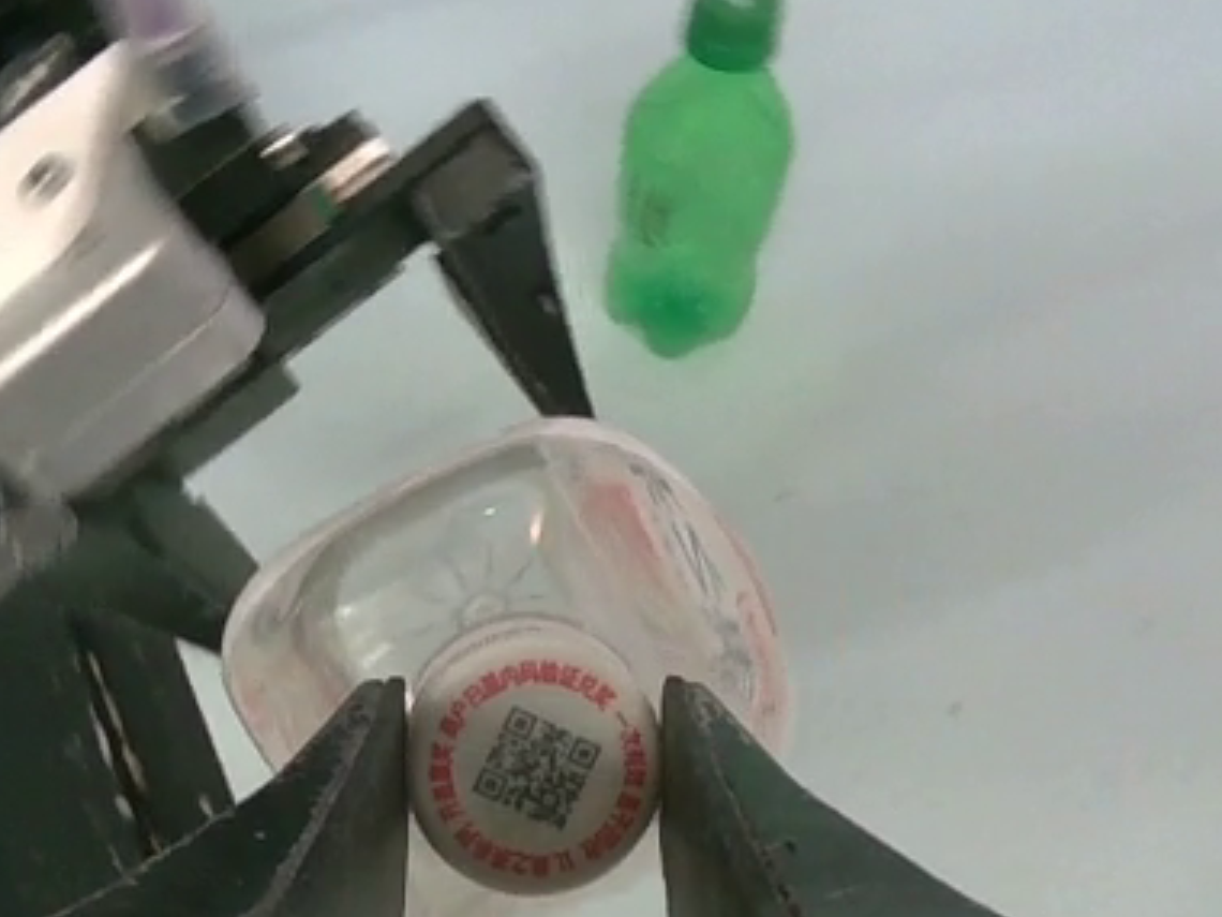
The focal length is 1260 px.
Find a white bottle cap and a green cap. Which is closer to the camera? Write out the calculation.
White bottle cap: pixel (535, 731), depth: about 13.7 cm
Green cap: pixel (734, 11), depth: about 39.1 cm
Depths: 13.7 < 39.1
Closer: white bottle cap
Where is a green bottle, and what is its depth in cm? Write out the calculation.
Position in the image: (705, 130)
Opposite edges: (625, 139), (783, 182)
Span in the image = sqrt((783 - 625)^2 + (182 - 139)^2) = 164 px
Real span: about 5.8 cm
Distance = focal length * real span / span in the image = 1260 * 5.8 / 164 = 44.6 cm
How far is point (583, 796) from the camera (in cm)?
13.8
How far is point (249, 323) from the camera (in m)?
0.179
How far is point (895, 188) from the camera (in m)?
0.573
